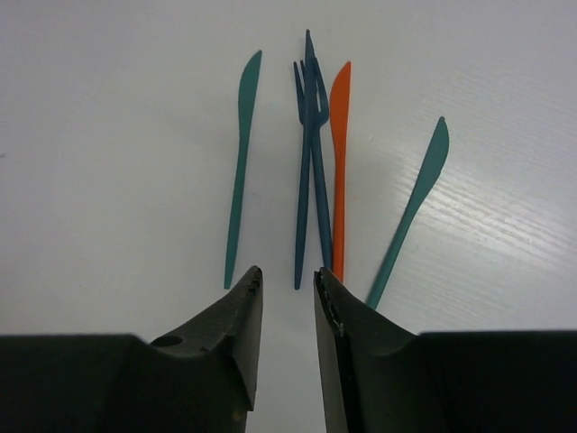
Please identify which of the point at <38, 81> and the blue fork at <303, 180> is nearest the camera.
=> Closer: the blue fork at <303, 180>
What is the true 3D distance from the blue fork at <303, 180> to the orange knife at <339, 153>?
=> Close to 3.3 centimetres.
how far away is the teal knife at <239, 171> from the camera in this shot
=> The depth is 28.2 centimetres.
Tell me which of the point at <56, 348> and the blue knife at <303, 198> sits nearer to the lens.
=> The point at <56, 348> is nearer.
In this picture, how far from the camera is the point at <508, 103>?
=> Close to 23.6 centimetres.
